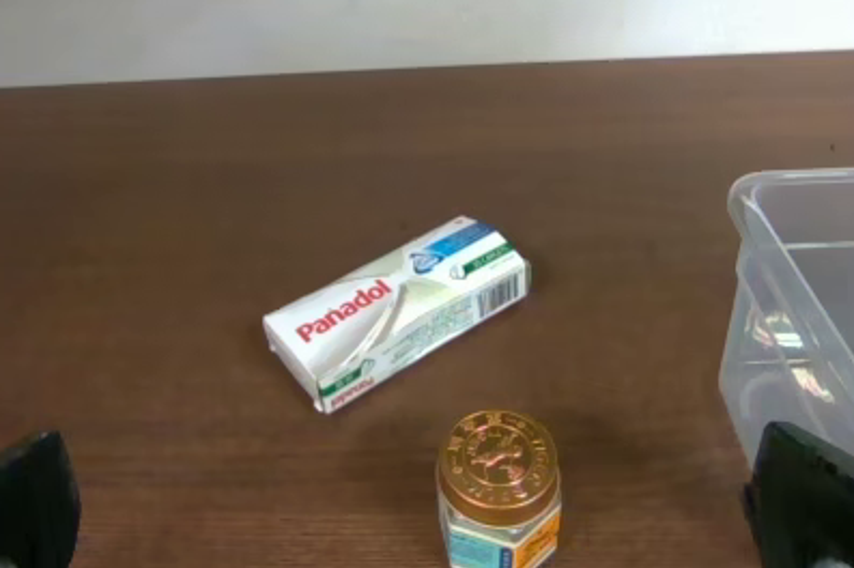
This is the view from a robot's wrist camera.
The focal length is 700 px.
How should I move, left or right, to get my gripper in line with the yellow label? Answer: Right.
Relative to the hand, does the jar fall on the left or right? Answer: Right.
How far ahead of the fingertips, in the direction they point, is the jar? Answer: 3.8 inches.
How far is the yellow label beyond where the jaws currently end, along the gripper axis? Answer: 3.5 inches.
